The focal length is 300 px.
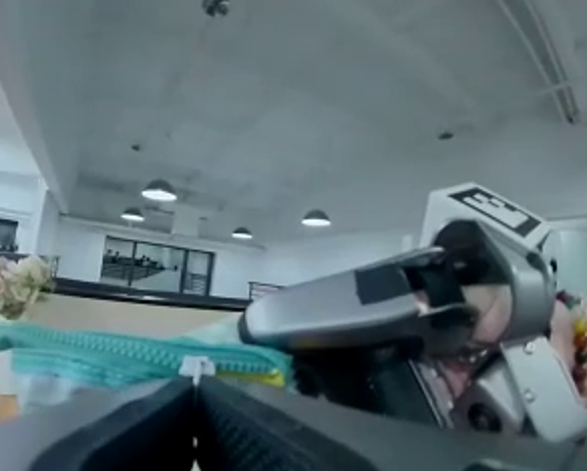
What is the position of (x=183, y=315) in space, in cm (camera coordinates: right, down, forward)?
(-28.3, 21.7, 75.9)

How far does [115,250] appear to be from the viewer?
5.52 meters

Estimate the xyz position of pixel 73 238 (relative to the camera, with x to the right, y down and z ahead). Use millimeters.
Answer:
(-4386, 78, 5027)

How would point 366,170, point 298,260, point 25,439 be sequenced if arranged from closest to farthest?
point 25,439
point 366,170
point 298,260

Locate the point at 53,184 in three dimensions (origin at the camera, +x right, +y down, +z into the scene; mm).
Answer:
(-3404, -770, 3412)

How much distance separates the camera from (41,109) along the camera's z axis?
1787 mm

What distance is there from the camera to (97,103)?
347.5 cm

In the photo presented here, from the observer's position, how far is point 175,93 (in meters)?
3.56

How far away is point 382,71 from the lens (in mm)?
3415

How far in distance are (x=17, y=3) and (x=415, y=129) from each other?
16.028 feet

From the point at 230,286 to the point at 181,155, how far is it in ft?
10.65

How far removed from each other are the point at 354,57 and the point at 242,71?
4.217ft

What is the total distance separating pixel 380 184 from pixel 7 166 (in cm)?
668.5

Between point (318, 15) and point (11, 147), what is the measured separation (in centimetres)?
476.4

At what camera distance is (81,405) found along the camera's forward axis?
2.61 inches

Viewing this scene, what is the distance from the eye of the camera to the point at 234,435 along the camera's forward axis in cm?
8.4

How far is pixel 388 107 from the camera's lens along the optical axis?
4.06 metres

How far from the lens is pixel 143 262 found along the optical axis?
583.6 cm

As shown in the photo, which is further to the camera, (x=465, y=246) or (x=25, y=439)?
(x=465, y=246)

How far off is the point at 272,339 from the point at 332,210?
6.64 metres

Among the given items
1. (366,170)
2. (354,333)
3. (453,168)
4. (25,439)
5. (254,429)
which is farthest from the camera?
(366,170)

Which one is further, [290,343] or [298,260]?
[298,260]

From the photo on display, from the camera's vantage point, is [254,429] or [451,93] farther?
[451,93]
